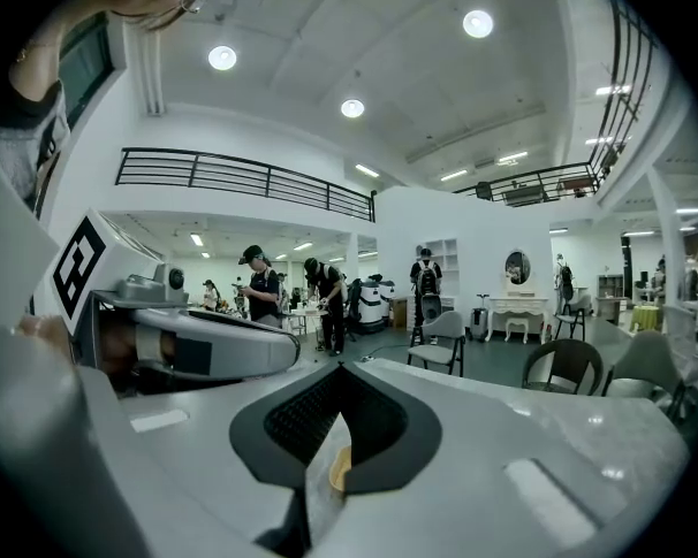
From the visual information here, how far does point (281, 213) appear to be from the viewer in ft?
10.552

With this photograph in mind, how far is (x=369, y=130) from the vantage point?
445.5 cm

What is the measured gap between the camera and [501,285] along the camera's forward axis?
8.115 feet

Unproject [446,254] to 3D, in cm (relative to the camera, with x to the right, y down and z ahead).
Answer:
(191.6, -47.3, 317.2)

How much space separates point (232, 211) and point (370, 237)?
337.1cm

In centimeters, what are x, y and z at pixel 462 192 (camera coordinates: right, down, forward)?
(337.8, -255.1, 435.5)

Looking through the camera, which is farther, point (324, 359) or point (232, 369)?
point (324, 359)

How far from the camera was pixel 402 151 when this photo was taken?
17.424 feet

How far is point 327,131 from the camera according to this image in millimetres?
3809

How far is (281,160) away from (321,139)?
132.6 centimetres

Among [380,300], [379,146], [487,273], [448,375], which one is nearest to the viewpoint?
[448,375]

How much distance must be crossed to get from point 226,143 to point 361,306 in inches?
173.48

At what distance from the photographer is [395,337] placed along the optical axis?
303.3 centimetres

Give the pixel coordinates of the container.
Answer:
(339, 468)

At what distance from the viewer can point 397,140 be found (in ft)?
15.870

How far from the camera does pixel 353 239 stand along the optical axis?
4312 mm

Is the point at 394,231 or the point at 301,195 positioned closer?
the point at 301,195

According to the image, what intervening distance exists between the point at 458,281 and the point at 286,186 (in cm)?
402.0
